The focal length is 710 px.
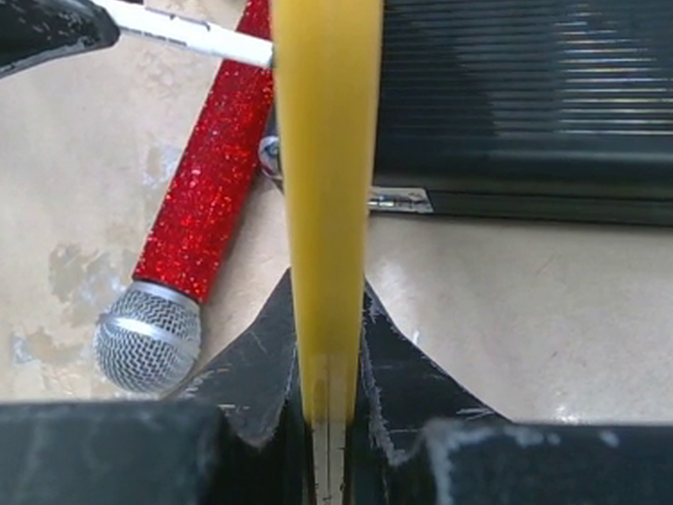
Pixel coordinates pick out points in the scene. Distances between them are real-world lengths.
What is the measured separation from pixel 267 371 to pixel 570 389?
24.0cm

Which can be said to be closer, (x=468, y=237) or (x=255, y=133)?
(x=468, y=237)

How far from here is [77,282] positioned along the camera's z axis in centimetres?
40.7

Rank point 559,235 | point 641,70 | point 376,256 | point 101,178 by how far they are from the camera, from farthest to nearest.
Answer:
1. point 101,178
2. point 376,256
3. point 559,235
4. point 641,70

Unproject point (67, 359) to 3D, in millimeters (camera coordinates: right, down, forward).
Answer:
(-148, 58, 390)

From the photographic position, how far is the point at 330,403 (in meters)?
0.09

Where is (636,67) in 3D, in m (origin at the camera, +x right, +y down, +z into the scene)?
(0.122, -0.076, 0.281)

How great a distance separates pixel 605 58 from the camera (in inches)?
11.28

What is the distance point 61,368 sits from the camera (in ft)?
1.28

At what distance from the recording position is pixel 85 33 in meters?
0.22

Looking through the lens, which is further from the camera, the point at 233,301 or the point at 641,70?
the point at 233,301

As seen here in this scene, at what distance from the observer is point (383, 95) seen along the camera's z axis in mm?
313

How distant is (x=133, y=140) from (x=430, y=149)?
219mm

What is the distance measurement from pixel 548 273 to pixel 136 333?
192 mm

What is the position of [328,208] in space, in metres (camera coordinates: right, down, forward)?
(-0.001, -0.004, 0.066)

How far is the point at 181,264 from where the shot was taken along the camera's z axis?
34.6 cm

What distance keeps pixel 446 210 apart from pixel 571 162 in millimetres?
69

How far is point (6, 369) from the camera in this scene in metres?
0.40

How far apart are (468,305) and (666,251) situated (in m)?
0.09

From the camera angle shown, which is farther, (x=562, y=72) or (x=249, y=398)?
(x=562, y=72)

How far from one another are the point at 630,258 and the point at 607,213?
26mm

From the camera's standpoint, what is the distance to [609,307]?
0.31 meters

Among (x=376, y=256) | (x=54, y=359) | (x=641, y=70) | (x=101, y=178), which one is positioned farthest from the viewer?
(x=101, y=178)
